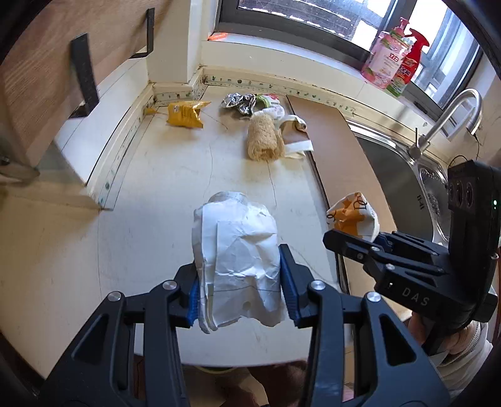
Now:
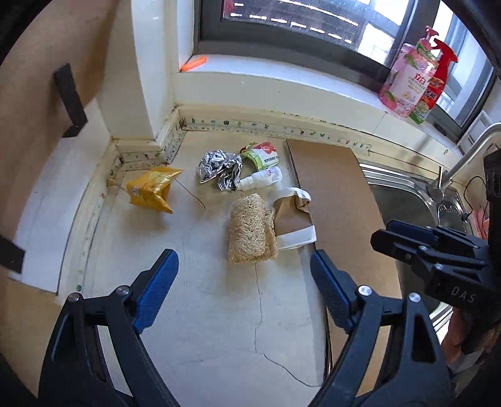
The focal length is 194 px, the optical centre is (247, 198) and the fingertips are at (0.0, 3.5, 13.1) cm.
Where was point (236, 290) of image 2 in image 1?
[254, 181]
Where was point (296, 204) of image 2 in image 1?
[296, 126]
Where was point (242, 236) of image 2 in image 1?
[260, 134]
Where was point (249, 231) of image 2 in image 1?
[265, 132]
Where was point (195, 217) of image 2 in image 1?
[219, 133]
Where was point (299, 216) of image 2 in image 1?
[299, 134]
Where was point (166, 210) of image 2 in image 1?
[198, 125]
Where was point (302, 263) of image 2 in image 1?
[304, 169]
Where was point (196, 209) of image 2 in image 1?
[220, 129]
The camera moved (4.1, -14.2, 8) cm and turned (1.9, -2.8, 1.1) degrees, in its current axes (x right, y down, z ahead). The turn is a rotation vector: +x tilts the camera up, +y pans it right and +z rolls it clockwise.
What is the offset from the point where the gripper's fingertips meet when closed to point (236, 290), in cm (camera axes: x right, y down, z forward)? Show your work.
Same point in image 1: (254, 181)
Lens distortion: too large to triangulate
Depth ~ 23.6 cm
Right of the camera ~ -1.4 cm
Down from the camera ~ 12.3 cm
From the fingertips = (right, down, depth) - fingertips = (-1.4, 12.3, 23.6) - (0.0, 3.5, 13.1) = (-1.4, 8.8, 10.5) cm
Between the fingers? no
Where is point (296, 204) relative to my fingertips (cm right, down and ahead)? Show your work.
Same point in image 1: (296, 126)
Lens distortion: too large to triangulate
Depth ~ 27.6 cm
Right of the camera = (x - centre x) * depth / focal length = (296 - 247) * 27.6 / 194 = 7.0 cm
Down from the camera = (y - centre y) * depth / focal length = (204 - 198) * 27.6 / 194 = 0.9 cm
From the fingertips = (right, down, depth) - fingertips = (7.0, 0.9, 27.6) - (0.0, 3.5, 13.1) = (7.0, -2.6, 14.5) cm
Between the fingers? no
